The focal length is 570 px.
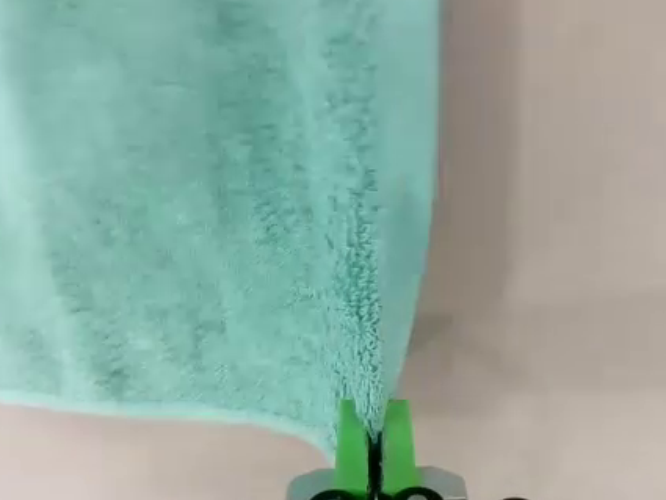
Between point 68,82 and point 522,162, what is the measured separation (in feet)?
0.461

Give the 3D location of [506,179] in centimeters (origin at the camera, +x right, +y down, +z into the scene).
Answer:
(5.1, -2.1, 16.0)

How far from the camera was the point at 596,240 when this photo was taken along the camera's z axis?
6.39 inches

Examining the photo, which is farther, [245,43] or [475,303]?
[475,303]

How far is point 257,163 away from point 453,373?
0.092 metres

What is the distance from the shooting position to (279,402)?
0.620 ft

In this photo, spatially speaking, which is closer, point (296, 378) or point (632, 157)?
point (632, 157)

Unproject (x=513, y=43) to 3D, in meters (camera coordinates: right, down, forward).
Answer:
(0.050, -0.059, 0.148)

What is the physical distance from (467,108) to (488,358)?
8.0 centimetres

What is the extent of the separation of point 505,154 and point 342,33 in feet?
0.189

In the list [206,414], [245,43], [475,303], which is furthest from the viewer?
[206,414]

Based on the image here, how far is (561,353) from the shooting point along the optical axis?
0.175 m

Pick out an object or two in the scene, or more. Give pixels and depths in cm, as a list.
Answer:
- mint-green towel (160, 134): 16.4 cm

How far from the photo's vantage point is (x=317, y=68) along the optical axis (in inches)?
5.89

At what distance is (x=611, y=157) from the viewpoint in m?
0.154

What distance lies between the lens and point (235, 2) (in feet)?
0.487

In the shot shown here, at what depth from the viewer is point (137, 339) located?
18.8 centimetres

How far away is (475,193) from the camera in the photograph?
163mm
